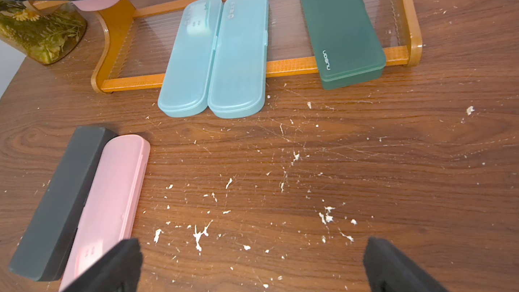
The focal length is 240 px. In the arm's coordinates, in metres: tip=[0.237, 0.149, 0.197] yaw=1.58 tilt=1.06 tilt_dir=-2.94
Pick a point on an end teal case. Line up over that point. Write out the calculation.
End teal case: pixel (237, 81)
Going straight down, the gripper lands at: (303, 271)
Error right in the image ~ -0.055 m
Error up in the image ~ 0.202 m
Image right, in the arm's axes = (cos(yaw), sin(yaw)) = (cos(1.58), sin(1.58)) = (-0.009, 1.000)
Image up, in the arm's axes = (-sin(yaw), cos(yaw)) = (-1.000, -0.009)
Move = error right * image right + error up * image up = -0.055 * (-0.009, 1.000) + 0.202 * (-1.000, -0.009) = (-0.202, -0.057) m
Target = tip + move = (0.237, 0.149) + (-0.202, -0.057) = (0.035, 0.092) m
Length of the move = sqrt((-0.202)**2 + (-0.057)**2) = 0.210 m
Lined up to begin with (within 0.02 m)? 0.210 >= 0.02, so no
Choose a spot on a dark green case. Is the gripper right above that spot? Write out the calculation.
Dark green case: pixel (348, 52)
Going straight down, the gripper lands at: (303, 271)
Error right in the image ~ 0.084 m
Error up in the image ~ 0.201 m
Image right, in the arm's axes = (cos(yaw), sin(yaw)) = (cos(1.58), sin(1.58)) = (-0.009, 1.000)
Image up, in the arm's axes = (-sin(yaw), cos(yaw)) = (-1.000, -0.009)
Move = error right * image right + error up * image up = 0.084 * (-0.009, 1.000) + 0.201 * (-1.000, -0.009) = (-0.202, 0.082) m
Target = tip + move = (0.237, 0.149) + (-0.202, 0.082) = (0.035, 0.231) m
Length of the move = sqrt((-0.202)**2 + 0.082**2) = 0.218 m
Lined up (within 0.02 m)? 0.218 >= 0.02, so no
